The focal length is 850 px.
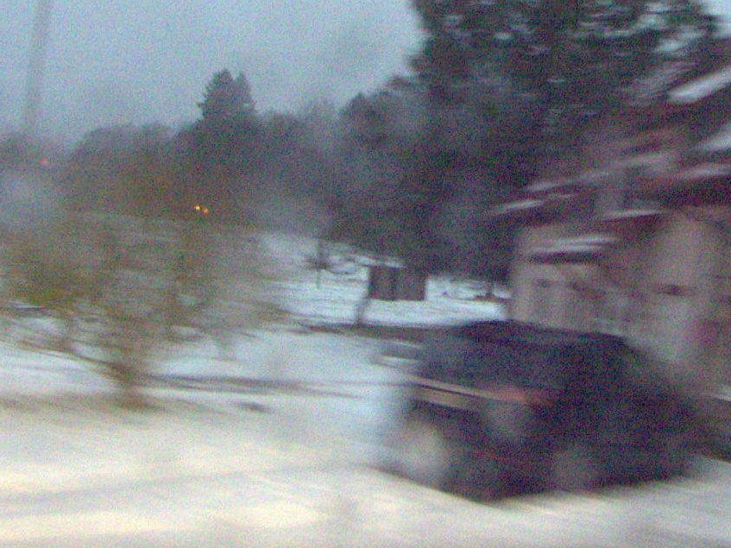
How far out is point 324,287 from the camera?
117 feet

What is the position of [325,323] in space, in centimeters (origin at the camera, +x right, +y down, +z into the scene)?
(-145, 182, 3285)

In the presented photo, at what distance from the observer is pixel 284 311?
9.90m

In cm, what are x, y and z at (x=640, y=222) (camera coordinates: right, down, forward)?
(526, -98, 1588)

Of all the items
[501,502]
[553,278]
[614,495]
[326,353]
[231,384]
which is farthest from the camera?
[326,353]

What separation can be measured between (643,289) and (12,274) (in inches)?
441

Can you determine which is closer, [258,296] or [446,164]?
[258,296]

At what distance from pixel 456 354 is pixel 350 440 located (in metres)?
2.40

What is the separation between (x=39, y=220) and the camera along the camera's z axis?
9.50m

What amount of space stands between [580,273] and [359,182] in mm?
11330

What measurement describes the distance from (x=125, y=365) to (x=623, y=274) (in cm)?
1055

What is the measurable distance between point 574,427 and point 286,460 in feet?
9.27

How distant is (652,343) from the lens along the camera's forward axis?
1534 cm

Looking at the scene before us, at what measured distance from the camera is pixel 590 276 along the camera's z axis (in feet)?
60.7

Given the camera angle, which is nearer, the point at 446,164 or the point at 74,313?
the point at 74,313

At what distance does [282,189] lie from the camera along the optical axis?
10.7 metres

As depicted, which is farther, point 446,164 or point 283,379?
point 446,164

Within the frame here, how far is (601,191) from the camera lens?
60.4 ft

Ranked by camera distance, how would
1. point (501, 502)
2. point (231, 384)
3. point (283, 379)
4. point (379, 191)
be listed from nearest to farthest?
1. point (501, 502)
2. point (231, 384)
3. point (283, 379)
4. point (379, 191)

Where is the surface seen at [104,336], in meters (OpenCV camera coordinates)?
(-2.99, 0.71, 10.35)

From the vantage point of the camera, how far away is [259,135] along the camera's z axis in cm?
2040

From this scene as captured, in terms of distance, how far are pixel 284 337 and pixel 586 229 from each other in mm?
10509

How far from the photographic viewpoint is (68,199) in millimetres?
9526
